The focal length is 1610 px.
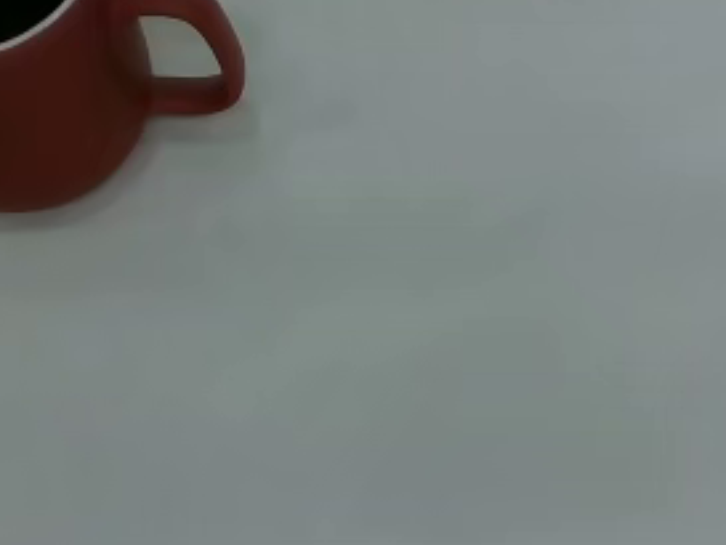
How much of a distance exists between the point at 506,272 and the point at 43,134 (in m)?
0.161

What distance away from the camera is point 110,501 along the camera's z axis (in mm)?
505

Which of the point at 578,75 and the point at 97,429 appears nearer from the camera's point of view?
the point at 97,429

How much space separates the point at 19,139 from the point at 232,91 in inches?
3.17

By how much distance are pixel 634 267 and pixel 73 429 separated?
19.4cm

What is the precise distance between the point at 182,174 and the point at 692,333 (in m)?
0.183

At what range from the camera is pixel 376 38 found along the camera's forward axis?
599 mm

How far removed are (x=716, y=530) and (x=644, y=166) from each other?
13.6cm

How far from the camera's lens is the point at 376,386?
526 mm

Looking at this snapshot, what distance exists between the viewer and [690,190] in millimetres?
564

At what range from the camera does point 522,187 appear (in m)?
0.565

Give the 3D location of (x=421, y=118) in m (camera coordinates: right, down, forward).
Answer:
(0.021, -0.055, 0.581)

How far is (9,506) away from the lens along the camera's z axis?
50.3 cm

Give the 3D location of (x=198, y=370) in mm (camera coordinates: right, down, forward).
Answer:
(-54, 32, 529)

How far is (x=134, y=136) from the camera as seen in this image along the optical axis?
1.870 feet

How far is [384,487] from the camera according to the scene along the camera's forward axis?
50.7 centimetres

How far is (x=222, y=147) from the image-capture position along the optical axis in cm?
57.5

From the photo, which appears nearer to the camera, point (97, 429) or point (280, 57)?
point (97, 429)

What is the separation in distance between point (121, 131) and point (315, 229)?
0.076 meters

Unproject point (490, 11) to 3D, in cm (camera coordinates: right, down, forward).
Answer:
(4.7, -9.6, 60.5)
